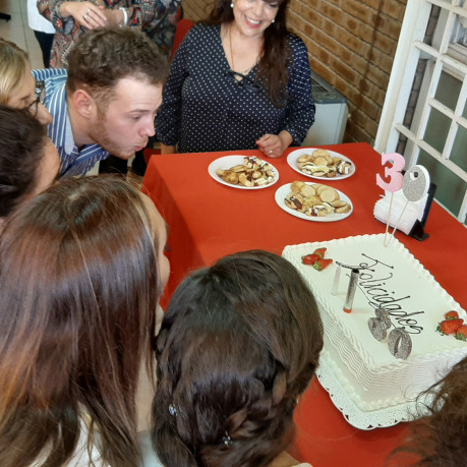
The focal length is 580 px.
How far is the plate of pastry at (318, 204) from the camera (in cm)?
186.9
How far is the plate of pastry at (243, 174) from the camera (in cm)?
201.0
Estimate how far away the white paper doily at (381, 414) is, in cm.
118.6
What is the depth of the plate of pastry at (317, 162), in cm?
210.2
